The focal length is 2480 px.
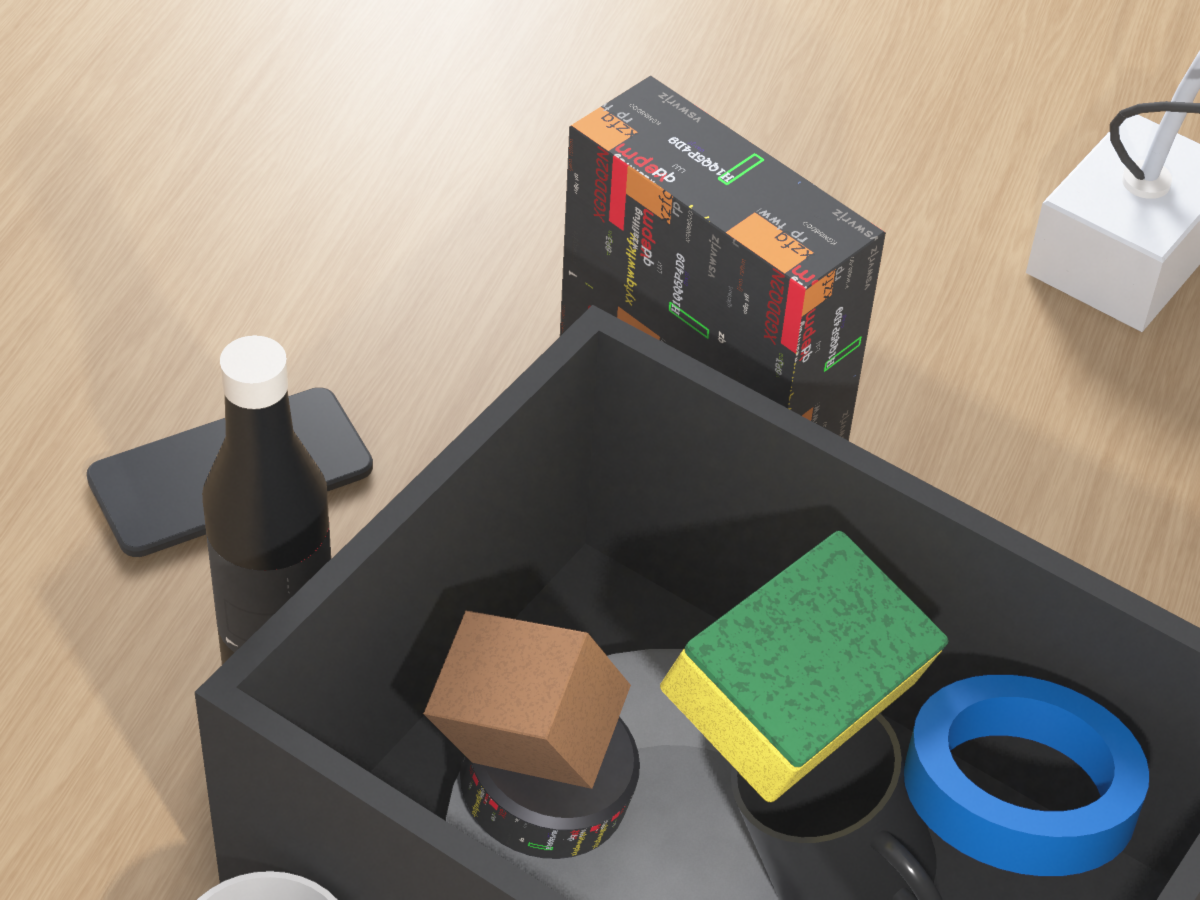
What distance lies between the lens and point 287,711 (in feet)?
3.727

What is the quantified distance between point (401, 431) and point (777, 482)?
27.6 centimetres

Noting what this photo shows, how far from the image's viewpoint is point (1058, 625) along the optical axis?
3.816 feet

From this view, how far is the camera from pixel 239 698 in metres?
1.076

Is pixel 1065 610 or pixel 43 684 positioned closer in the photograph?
pixel 1065 610

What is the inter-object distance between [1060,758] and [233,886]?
0.410m

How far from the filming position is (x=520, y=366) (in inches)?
57.06

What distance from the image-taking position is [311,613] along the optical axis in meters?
1.109

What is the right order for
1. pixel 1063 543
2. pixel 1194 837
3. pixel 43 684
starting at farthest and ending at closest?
pixel 1063 543, pixel 43 684, pixel 1194 837

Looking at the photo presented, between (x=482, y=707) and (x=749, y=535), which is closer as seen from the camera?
(x=482, y=707)

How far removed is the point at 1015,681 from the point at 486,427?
0.277m

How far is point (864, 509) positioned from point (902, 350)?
294mm

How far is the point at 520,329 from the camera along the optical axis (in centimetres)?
146.9

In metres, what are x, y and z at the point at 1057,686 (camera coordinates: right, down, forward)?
(0.214, 0.111, 1.158)

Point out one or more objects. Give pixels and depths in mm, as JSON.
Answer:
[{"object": "sponge", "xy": [802, 664], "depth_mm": 1104}]

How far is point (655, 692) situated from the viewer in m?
1.277

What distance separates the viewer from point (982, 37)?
167.1 centimetres

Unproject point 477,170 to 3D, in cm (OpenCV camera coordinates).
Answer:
(-7.7, -17.6, 156.1)
